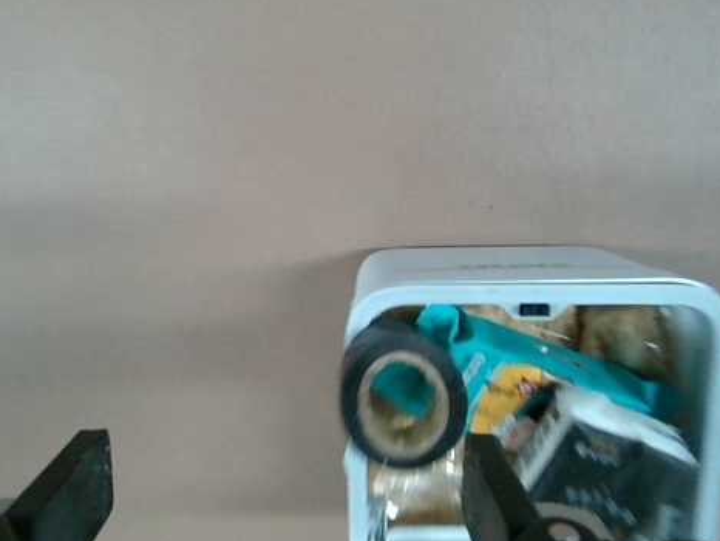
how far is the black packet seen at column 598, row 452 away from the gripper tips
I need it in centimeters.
It measures 12.6 cm.

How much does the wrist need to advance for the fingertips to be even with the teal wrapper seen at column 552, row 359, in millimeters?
76 mm ahead.

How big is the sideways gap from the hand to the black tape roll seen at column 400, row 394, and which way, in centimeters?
4.0 cm to the right.

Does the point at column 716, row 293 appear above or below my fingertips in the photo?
In the photo, the point at column 716, row 293 is above the fingertips.

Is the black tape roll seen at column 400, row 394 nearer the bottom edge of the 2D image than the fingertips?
No.

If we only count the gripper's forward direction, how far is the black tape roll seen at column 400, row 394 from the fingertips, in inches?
2.7 in ahead.

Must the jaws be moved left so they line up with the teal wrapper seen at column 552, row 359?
No.

